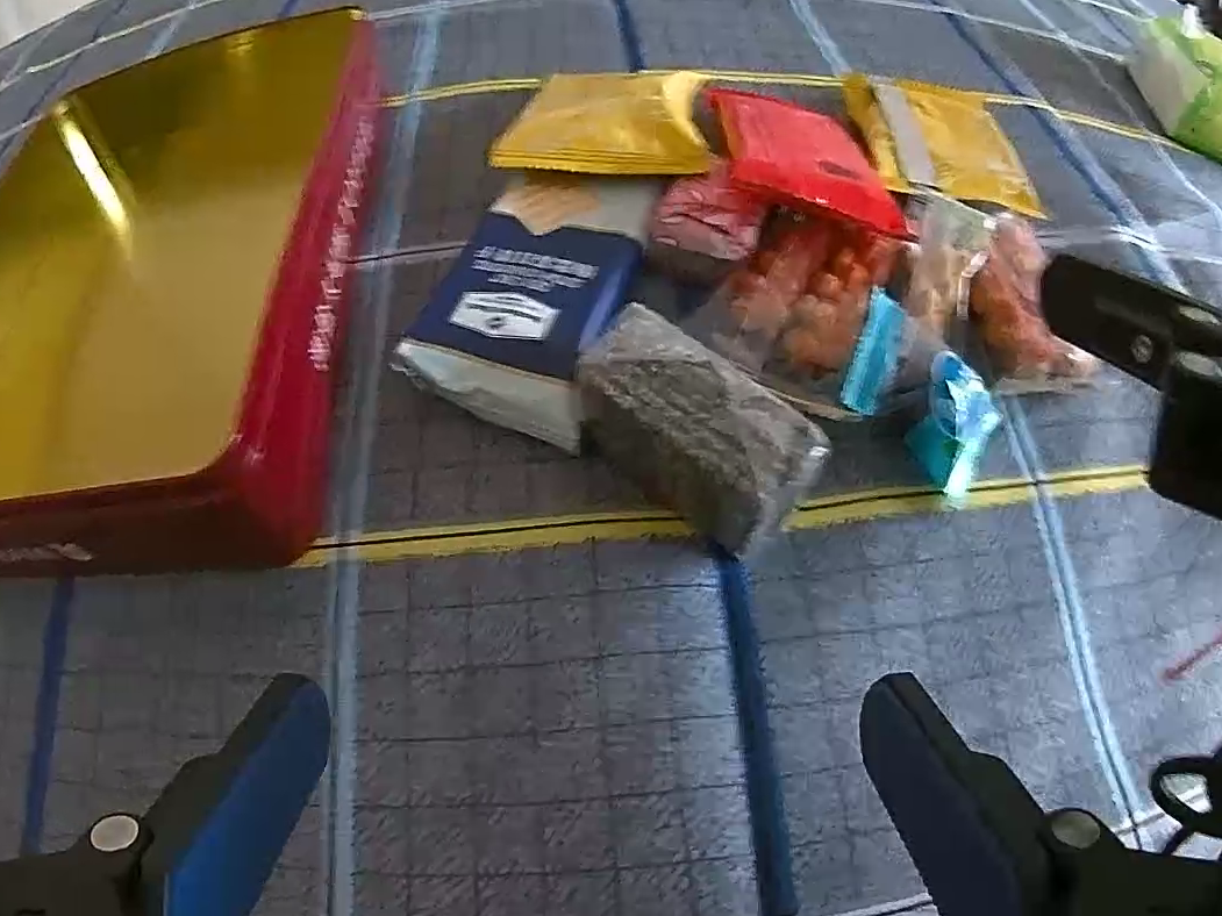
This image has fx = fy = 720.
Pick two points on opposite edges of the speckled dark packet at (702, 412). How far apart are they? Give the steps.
Physical size ~ 3.9 cm
Edge pixels: (644, 488), (737, 367)
Size in pixels = sqrt((737 - 644)**2 + (488 - 367)**2) = 153 px
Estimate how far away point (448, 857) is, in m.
0.148
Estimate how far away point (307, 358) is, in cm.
18.5
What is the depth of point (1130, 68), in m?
0.322
